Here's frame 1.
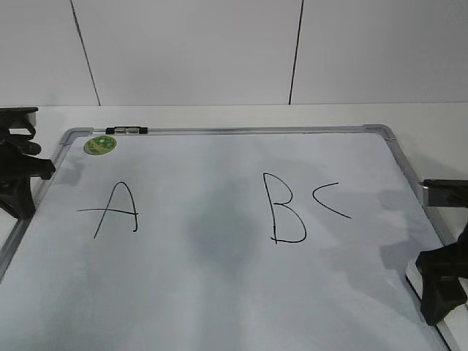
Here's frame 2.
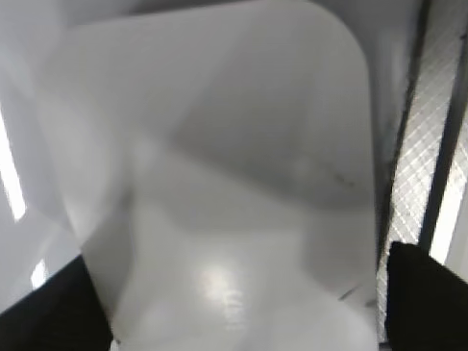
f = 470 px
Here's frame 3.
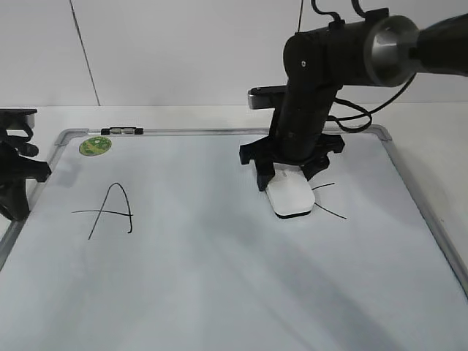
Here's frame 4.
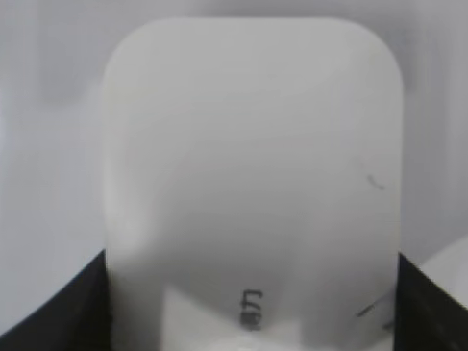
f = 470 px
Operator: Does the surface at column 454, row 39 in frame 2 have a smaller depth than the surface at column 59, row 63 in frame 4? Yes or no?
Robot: Yes.
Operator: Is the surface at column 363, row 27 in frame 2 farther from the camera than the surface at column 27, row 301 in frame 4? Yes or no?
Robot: No.
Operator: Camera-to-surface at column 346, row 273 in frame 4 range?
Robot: 9.7 cm.
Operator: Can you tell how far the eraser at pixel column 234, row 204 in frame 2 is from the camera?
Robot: 10.0 cm.
